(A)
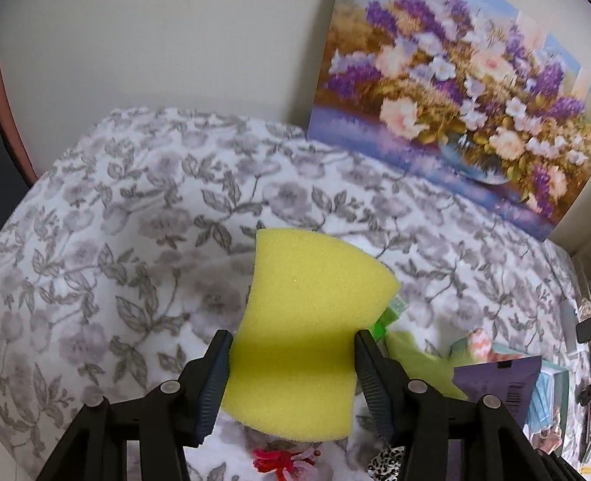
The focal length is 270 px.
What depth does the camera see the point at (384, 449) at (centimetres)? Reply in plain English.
Somewhere near 19.8 cm.

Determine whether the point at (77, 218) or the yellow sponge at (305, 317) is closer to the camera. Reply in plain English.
That would be the yellow sponge at (305, 317).

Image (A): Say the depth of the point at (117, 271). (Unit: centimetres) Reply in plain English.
Somewhere near 27.1 cm.

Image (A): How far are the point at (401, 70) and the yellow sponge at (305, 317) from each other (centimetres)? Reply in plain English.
Somewhere around 41.7 cm.

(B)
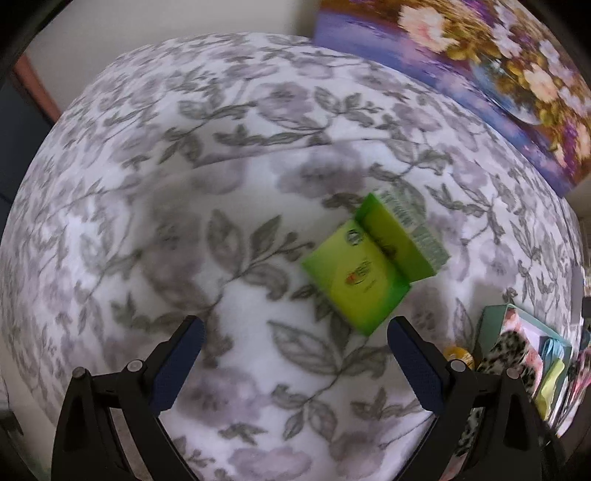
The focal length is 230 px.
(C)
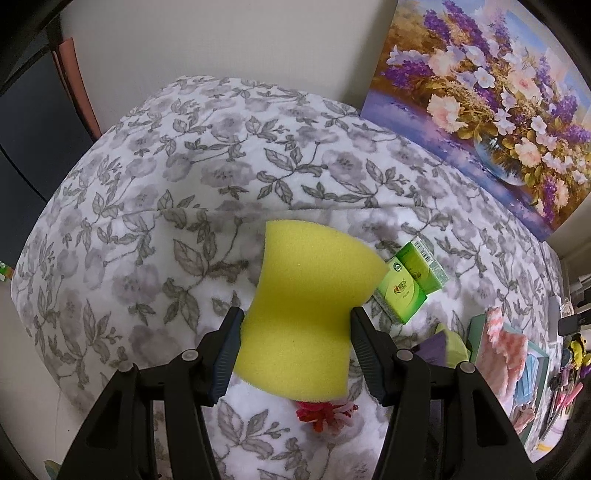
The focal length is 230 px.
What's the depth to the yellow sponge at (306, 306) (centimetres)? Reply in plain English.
Its depth is about 11.3 cm.

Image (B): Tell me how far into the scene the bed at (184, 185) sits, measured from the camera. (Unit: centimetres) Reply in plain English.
About 16.9 cm.

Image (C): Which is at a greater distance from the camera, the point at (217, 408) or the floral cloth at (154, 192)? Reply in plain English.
The floral cloth at (154, 192) lies farther out.

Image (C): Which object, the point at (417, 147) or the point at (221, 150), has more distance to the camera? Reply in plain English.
It would be the point at (417, 147).

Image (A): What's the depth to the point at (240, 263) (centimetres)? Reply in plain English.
Estimated at 29.6 cm.

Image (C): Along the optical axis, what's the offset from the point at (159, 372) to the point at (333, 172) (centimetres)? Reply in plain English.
That's about 24.6 cm.

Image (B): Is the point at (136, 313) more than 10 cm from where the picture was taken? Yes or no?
yes

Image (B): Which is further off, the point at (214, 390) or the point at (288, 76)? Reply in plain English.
The point at (288, 76), by depth.

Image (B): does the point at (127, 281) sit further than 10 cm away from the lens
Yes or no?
yes

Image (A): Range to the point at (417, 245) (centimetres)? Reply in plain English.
Estimated at 34.7 cm.

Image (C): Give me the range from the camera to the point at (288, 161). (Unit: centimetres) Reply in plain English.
The point at (288, 161) sits about 31.2 cm away.

